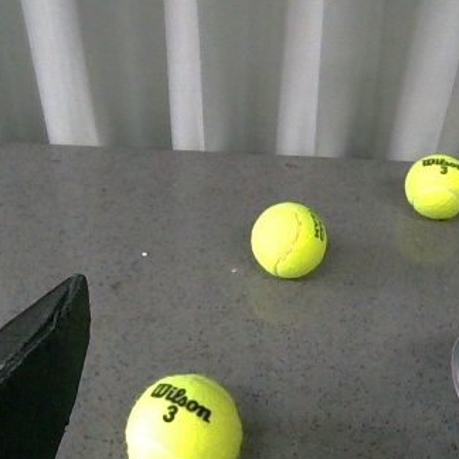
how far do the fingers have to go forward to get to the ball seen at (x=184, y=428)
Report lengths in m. 0.126 m
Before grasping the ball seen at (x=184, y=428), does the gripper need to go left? yes
